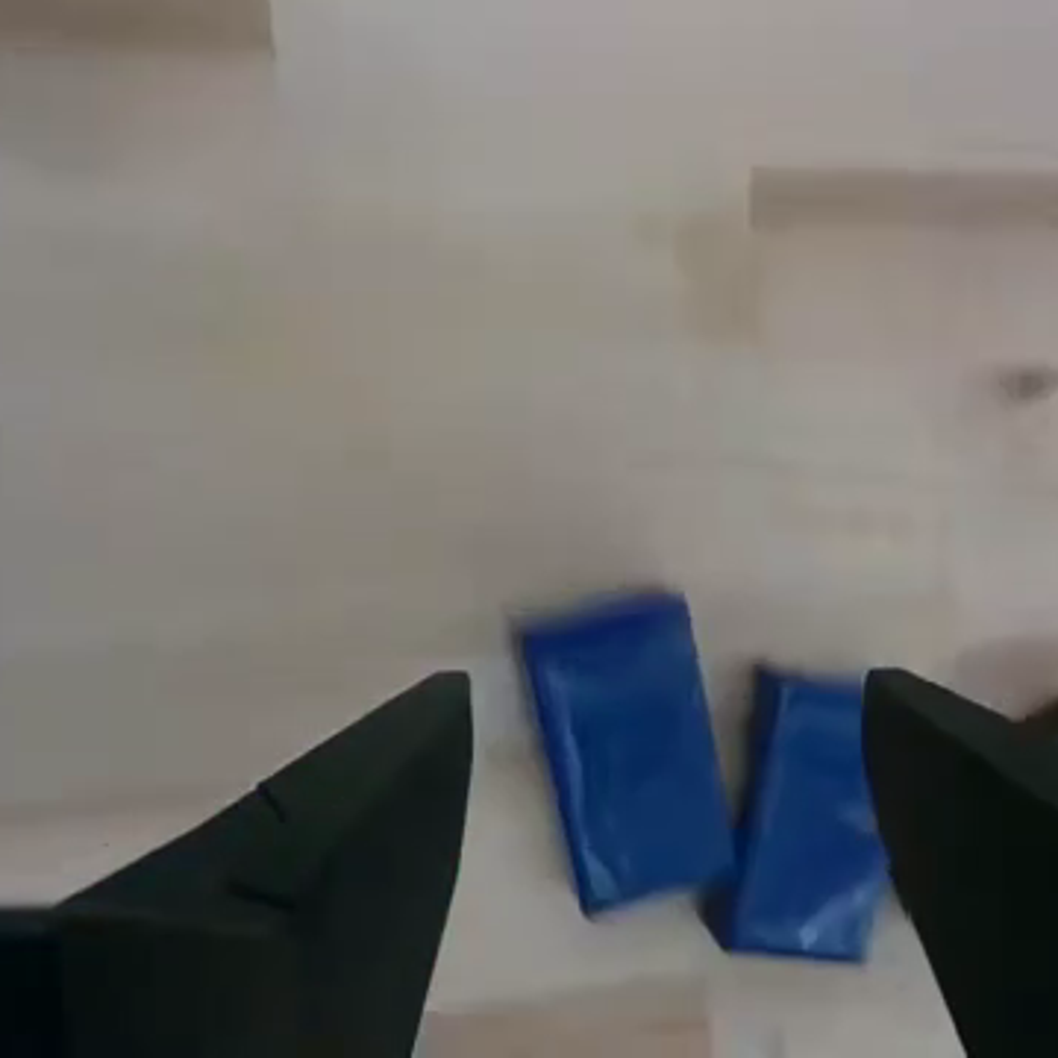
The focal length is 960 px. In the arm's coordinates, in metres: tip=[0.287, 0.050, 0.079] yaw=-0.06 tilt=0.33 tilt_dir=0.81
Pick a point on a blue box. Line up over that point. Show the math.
Blue box: pixel (609, 656)
Going straight down, the gripper lands at: (541, 587)
Gap right in the image: about 0.011 m
Gap up in the image: about -0.012 m
Image right, in the arm's axes = (cos(yaw), sin(yaw)) = (cos(-0.06), sin(-0.06)) = (0.998, -0.060)
Image up, in the arm's axes = (-sin(yaw), cos(yaw)) = (0.060, 0.998)
Move = gap right * image right + gap up * image up = 0.011 * (0.998, -0.060) + (-0.012) * (0.060, 0.998) = (0.010, -0.013) m
Goal = tip + move = (0.287, 0.050) + (0.010, -0.013) = (0.297, 0.037) m
Length of the move = sqrt(0.010^2 + (-0.013)^2) = 0.016 m
Lined up before moving (within 0.02 m)? 0.016 < 0.02, so yes
